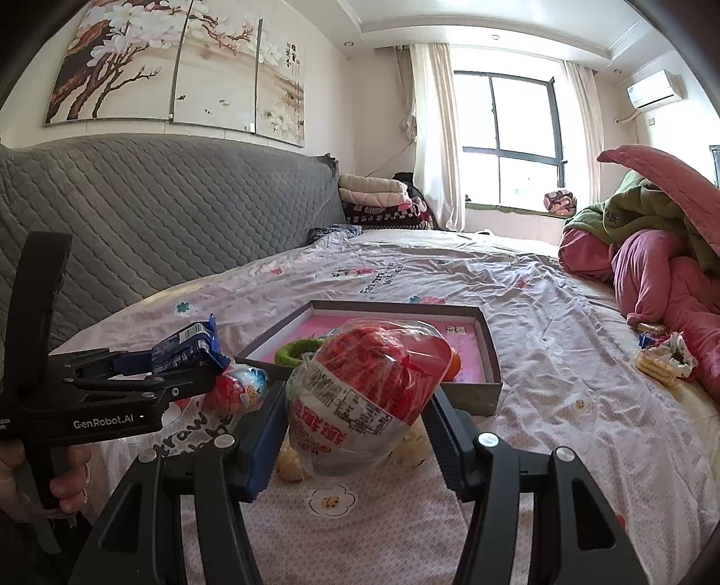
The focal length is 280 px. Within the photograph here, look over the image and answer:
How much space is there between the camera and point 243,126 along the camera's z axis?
119.1 cm

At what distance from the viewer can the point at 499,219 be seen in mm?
2534

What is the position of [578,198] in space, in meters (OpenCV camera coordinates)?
(2.375, -1.254, 2.067)

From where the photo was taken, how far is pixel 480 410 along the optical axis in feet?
0.79

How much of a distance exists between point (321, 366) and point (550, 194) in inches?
124.34

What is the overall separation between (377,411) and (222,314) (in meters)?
0.49

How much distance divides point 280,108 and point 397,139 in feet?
4.88

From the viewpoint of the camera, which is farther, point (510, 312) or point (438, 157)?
point (438, 157)

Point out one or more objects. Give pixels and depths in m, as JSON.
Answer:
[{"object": "red bag", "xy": [368, 387], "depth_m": 0.093}]

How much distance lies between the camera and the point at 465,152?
2873mm

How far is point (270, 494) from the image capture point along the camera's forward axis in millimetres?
172

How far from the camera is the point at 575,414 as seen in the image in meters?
0.21

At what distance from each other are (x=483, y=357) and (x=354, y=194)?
74.62 inches

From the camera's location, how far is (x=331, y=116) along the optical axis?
6.956 ft

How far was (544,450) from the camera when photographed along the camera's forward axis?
17.8 centimetres

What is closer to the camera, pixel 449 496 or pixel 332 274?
pixel 449 496

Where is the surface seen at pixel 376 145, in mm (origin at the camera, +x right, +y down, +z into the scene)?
(209, -1832, 2583)

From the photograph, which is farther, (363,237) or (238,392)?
(363,237)
